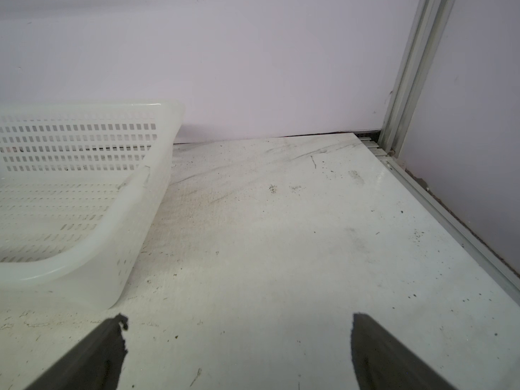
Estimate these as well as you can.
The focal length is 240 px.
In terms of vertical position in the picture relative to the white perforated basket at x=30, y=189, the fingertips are further down.
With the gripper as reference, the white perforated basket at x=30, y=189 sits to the left.
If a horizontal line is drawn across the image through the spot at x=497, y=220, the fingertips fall below it.
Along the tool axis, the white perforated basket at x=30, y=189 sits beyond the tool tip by 257 millimeters.
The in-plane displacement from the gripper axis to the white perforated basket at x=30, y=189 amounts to 308 millimeters to the left and 68 millimeters down.
